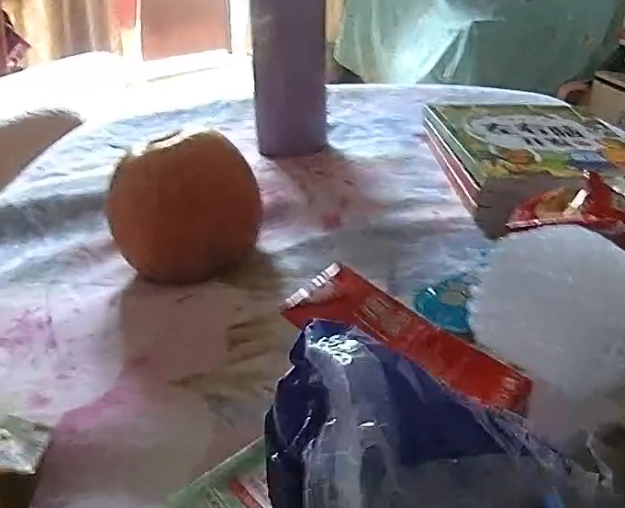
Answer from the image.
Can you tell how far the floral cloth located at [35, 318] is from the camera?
approx. 27.7 cm
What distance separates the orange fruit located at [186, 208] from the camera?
approx. 27.3 cm
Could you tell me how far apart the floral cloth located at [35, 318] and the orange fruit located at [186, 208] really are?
approx. 10.2 cm
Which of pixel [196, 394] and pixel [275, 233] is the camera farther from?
pixel [275, 233]
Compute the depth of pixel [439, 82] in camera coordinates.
approx. 167.3 cm
